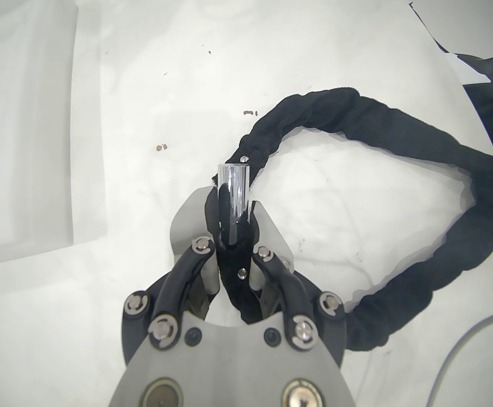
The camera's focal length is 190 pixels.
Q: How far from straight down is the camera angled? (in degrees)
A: around 11°
